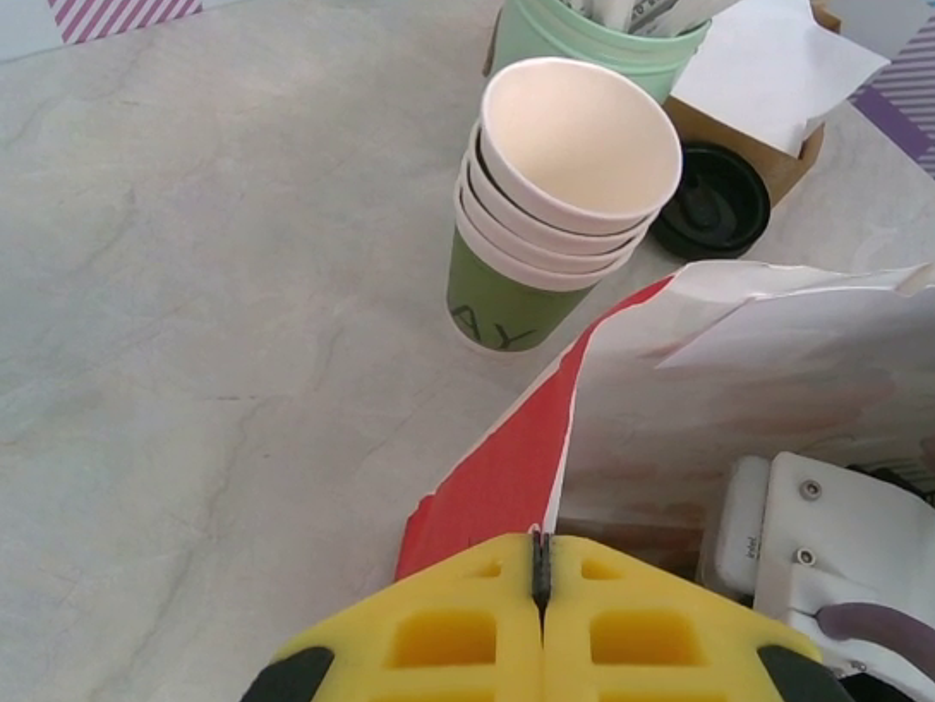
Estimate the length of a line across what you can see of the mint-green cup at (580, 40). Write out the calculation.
True size: about 9.9 cm
Edges: (504, 9), (677, 79)
Apparent size = sqrt((677 - 504)^2 + (79 - 9)^2) = 187 px
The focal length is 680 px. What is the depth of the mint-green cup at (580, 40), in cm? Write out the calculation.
Distance from the camera = focal length * true size / apparent size = 680 * 9.9 / 187 = 36.0 cm
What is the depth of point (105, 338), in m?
0.336
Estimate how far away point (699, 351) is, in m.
0.173
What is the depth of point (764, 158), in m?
0.476
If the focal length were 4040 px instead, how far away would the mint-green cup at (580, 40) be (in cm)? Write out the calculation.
Distance from the camera = focal length * true size / apparent size = 4040 * 9.9 / 187 = 213.9 cm
